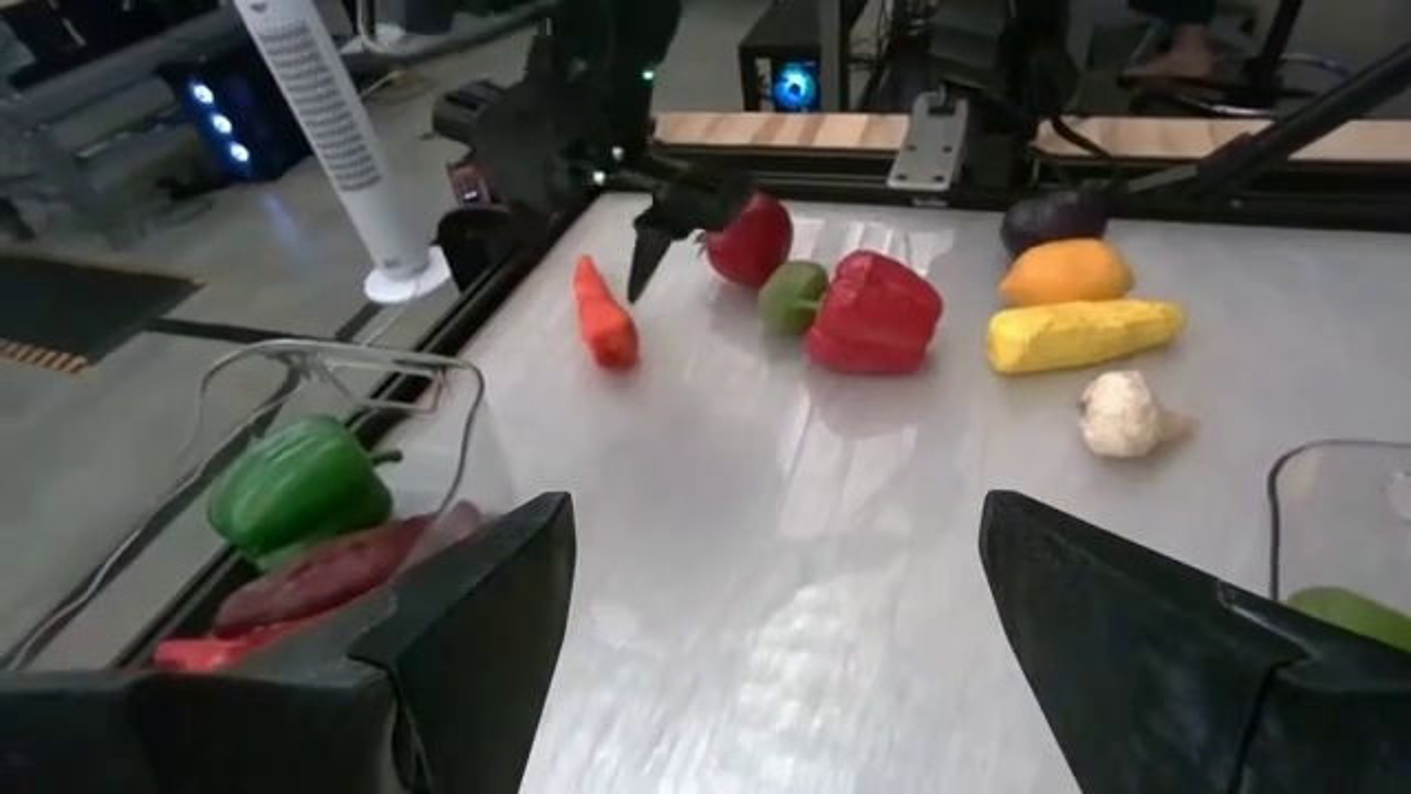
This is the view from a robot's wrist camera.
Prompt: To narrow the gap between the dark purple eggplant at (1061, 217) and the green pepper at (300, 492) by nudging only the green pepper at (300, 492), which side of the green pepper at (300, 492) do you touch, left or right, in the camera's view?
Response: left

Prompt: After a horizontal flip of the picture, which one should I tell a viewer is the leftmost, the red pepper at (878, 312) or the garlic?
Response: the garlic

Prompt: To guard the green pepper at (300, 492) against a sideways collision with the dark purple eggplant, on which side of the green pepper at (300, 492) should a bumper go, left or right?
Response: right

